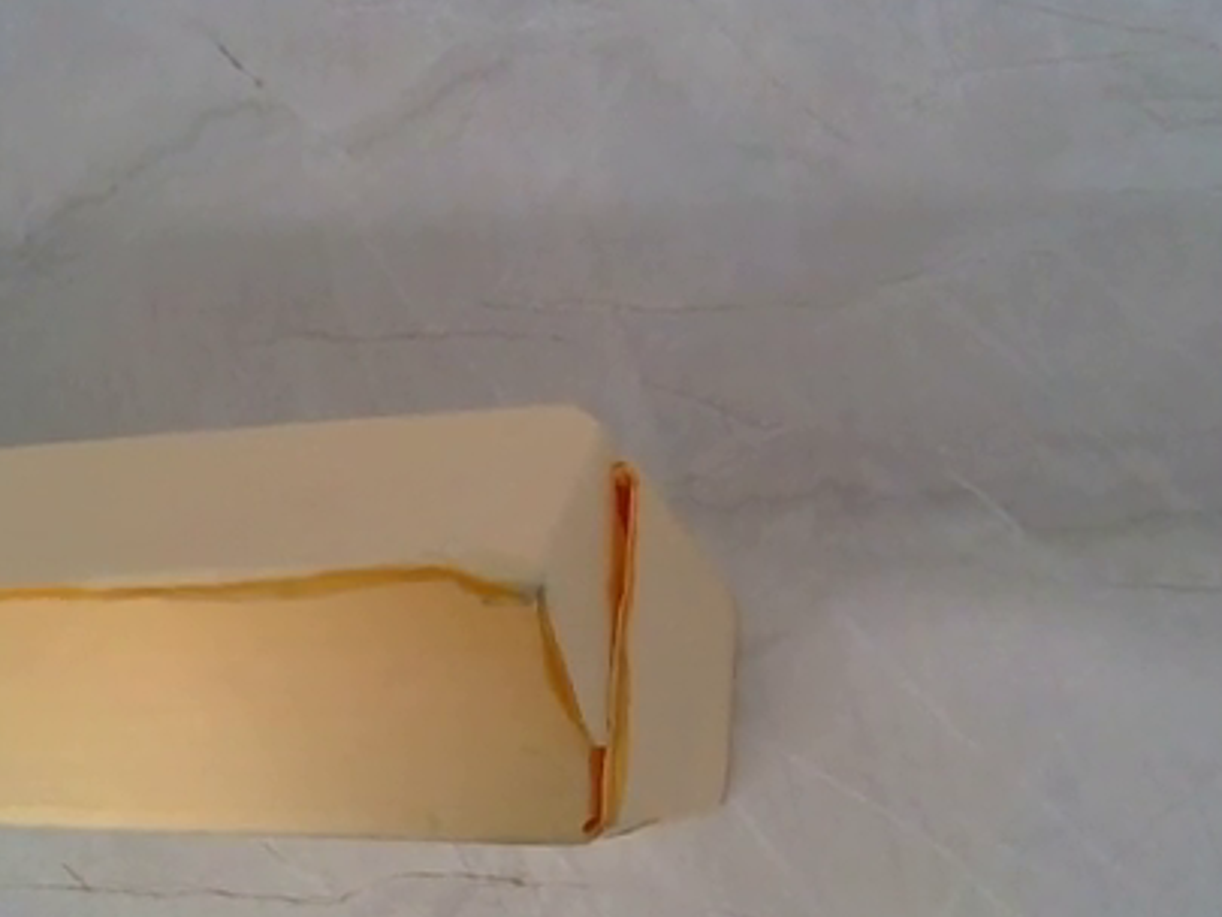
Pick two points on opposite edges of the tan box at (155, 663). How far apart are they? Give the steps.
Actual size ≈ 4.9 cm
Endpoints: (155, 438), (155, 828)
Size in pixels = 828 − 438 = 390 px
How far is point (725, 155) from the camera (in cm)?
24.5
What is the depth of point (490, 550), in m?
0.120
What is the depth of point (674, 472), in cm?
23.6
